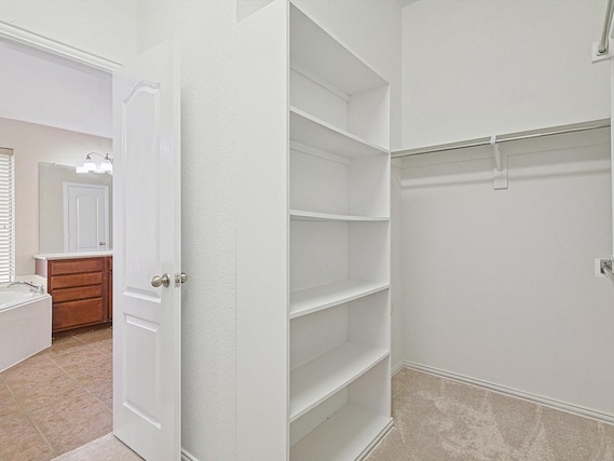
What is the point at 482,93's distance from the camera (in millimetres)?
2481

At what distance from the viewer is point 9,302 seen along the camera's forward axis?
342cm

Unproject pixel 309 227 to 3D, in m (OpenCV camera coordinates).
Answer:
(0.01, -0.02, 1.93)

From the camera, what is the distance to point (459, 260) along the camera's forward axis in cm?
262

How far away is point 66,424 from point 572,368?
10.2 ft

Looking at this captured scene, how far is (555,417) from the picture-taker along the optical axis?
6.98 ft

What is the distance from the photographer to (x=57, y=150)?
177 inches

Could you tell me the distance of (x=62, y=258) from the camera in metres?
3.96

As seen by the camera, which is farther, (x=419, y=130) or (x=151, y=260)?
(x=419, y=130)

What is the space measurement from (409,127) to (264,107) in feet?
5.75

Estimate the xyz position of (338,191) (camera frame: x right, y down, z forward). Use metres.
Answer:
(0.19, -0.24, 2.14)

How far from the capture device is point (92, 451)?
6.11 ft

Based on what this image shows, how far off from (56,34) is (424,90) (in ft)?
7.74

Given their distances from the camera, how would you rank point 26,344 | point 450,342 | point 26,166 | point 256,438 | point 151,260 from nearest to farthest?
point 256,438 < point 151,260 < point 450,342 < point 26,344 < point 26,166

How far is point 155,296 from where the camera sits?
168cm

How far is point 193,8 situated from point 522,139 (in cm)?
208

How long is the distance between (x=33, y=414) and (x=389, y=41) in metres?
3.54

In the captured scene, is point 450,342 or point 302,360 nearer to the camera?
point 302,360

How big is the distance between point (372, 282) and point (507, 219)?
3.56 feet

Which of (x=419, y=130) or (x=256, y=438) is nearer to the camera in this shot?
(x=256, y=438)

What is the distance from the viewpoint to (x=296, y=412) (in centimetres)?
137

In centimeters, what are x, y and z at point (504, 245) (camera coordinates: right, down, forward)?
(135, 10, 243)

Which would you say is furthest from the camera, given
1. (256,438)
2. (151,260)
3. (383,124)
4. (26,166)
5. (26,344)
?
(26,166)
